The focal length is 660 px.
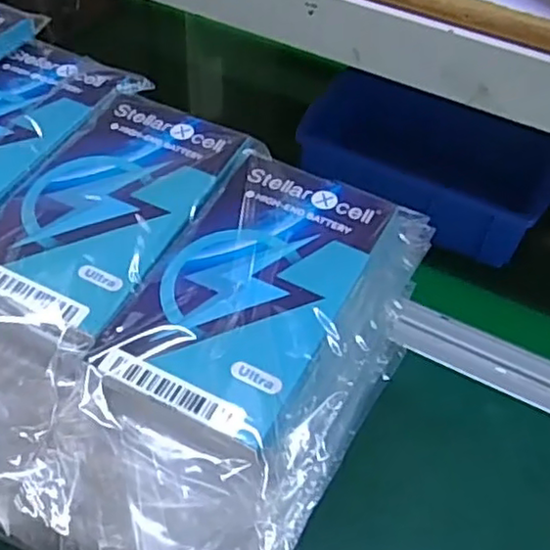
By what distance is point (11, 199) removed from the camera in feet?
0.97

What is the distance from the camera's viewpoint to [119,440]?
0.848 ft

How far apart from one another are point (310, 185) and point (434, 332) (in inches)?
8.83

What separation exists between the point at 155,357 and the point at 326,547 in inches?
8.27

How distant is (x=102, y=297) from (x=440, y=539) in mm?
264

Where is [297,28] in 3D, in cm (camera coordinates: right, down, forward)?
(1.3, -14.2, 39.2)

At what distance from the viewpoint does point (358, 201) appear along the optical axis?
0.996 feet

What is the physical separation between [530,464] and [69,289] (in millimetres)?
319

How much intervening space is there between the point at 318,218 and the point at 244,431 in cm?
10.5

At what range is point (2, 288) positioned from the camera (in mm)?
271

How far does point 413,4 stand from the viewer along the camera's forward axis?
1.167 feet

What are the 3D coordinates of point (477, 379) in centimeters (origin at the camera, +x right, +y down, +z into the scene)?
(14.1, 7.4, 46.6)

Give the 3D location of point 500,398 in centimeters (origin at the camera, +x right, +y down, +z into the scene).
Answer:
(15.5, 8.6, 45.8)

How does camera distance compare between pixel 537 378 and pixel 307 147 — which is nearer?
pixel 537 378

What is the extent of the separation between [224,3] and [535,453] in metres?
0.35

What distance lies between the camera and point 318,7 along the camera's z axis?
38.0cm

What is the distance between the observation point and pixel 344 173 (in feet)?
1.77

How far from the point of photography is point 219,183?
0.31 m

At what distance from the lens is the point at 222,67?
1.02m
